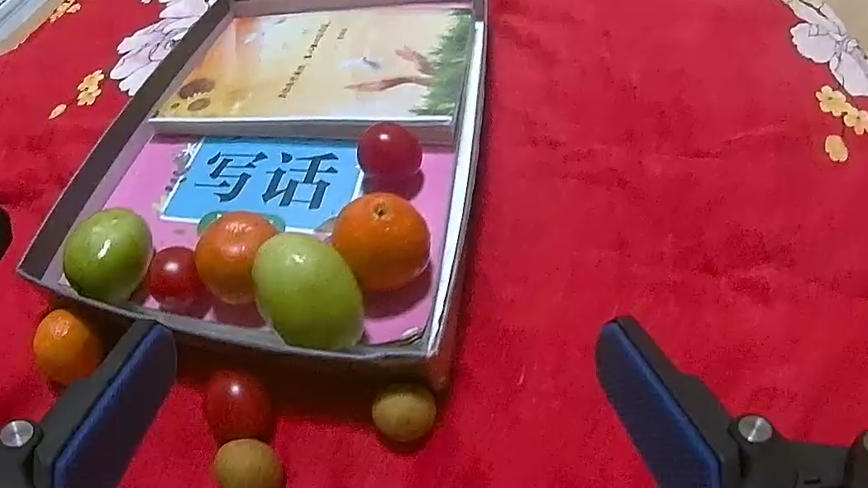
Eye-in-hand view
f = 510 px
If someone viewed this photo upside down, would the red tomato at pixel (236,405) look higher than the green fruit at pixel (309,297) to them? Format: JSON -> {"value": "yes"}
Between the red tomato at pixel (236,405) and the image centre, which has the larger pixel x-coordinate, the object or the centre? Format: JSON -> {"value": "the centre"}
